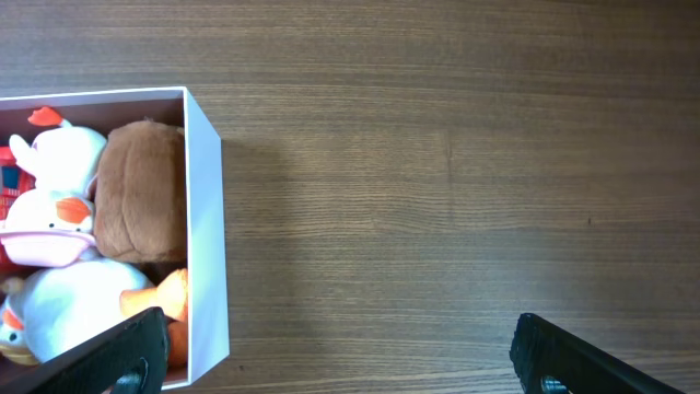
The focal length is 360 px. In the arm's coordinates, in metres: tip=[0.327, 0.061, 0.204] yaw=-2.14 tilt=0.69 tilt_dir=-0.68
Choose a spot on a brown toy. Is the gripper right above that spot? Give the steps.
Brown toy: at (139, 197)
Spot straight below the gripper: (323, 301)
Gap right in the image ≈ -0.124 m
Gap up in the image ≈ 0.066 m
Image right, in the arm's axes = (cos(yaw), sin(yaw)) = (cos(-2.14), sin(-2.14)) = (-0.539, -0.842)
Image up, in the arm's axes = (-sin(yaw), cos(yaw)) = (0.842, -0.539)
Move = gap right × image right + gap up × image up = -0.124 × (-0.539, -0.842) + 0.066 × (0.842, -0.539) = (0.122, 0.069) m
Target = tip + move = (0.327, 0.061) + (0.122, 0.069) = (0.449, 0.130) m
Distance to move = √(0.122² + 0.069²) = 0.140 m
Lined up (within 0.02 m)? 0.140 ≥ 0.02, so no
